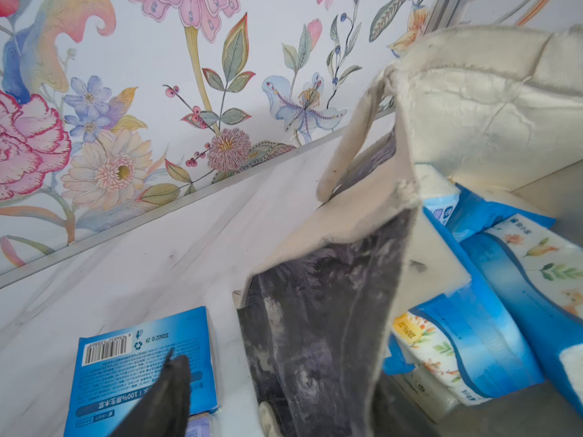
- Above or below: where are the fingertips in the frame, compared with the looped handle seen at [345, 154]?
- below
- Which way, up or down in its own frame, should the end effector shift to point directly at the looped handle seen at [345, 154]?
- up
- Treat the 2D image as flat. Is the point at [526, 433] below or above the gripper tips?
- below
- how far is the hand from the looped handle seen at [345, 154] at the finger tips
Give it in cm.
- roughly 12.7 centimeters
